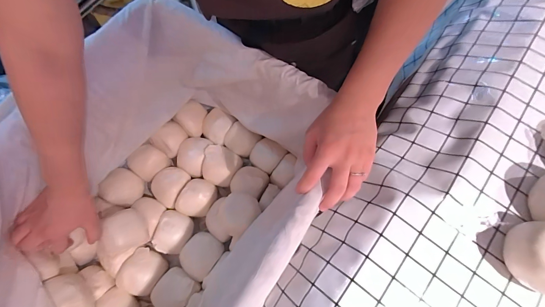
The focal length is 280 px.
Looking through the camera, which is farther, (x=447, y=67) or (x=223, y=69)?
(x=447, y=67)

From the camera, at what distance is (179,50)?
507mm

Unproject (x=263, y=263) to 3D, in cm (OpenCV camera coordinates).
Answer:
(-1.0, 13.2, 33.5)

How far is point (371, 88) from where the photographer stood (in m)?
0.344

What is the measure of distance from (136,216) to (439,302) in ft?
1.706

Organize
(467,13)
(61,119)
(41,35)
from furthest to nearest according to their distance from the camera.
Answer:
(467,13) → (61,119) → (41,35)

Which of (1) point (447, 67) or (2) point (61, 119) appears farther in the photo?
(1) point (447, 67)

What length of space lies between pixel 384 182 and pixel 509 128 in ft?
0.743

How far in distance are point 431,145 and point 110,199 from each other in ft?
2.047

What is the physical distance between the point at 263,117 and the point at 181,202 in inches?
9.98

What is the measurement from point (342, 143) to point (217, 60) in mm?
275

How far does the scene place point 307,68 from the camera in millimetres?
441

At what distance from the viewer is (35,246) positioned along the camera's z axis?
1.454ft

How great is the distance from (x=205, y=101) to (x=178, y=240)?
331 millimetres

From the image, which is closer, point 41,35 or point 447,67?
point 41,35

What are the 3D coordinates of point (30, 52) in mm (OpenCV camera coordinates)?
(-261, -109, 300)

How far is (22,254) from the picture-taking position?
0.442m

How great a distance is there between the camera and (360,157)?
359 millimetres

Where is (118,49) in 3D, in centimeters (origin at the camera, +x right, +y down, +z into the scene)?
(-25.3, -17.0, 45.6)

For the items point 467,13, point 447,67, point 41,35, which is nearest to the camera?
point 41,35

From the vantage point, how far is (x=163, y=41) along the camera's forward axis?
0.489 metres

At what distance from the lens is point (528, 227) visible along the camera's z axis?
1.192ft

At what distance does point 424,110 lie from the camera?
1.688 ft
